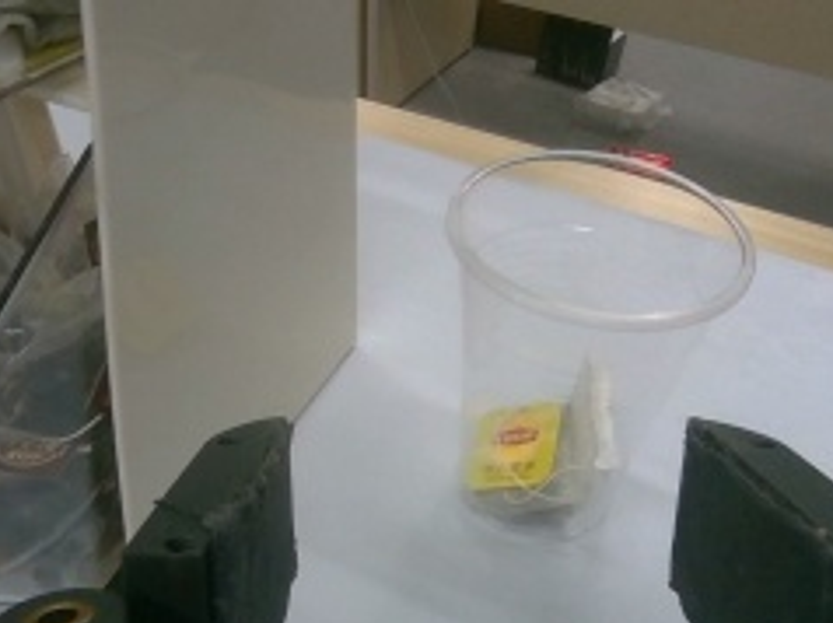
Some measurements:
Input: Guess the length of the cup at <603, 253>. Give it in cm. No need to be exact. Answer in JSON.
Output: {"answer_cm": 9}
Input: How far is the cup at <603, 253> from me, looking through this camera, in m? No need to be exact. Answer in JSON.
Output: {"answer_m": 0.20}
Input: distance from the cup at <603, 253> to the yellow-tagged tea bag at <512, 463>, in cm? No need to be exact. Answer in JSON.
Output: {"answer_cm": 6}
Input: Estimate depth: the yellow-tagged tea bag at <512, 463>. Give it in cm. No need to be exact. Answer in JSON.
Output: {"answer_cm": 21}
